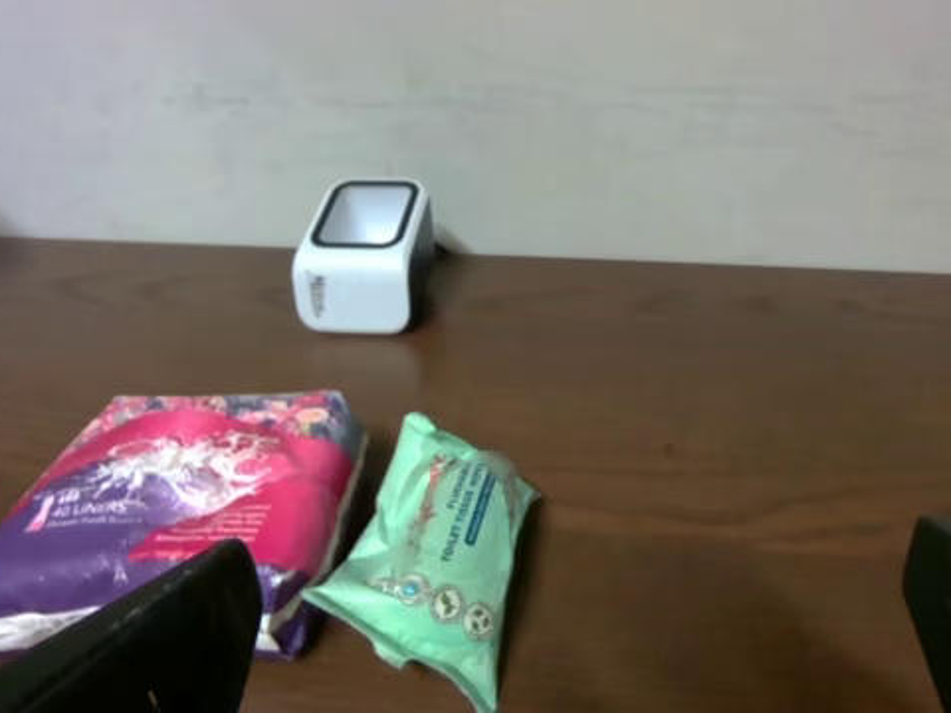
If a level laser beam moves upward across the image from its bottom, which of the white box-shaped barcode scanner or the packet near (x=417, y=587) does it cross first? the packet
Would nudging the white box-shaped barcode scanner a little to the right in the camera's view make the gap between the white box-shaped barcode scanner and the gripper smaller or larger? smaller
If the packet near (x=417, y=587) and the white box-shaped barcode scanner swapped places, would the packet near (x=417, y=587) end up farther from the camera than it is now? yes
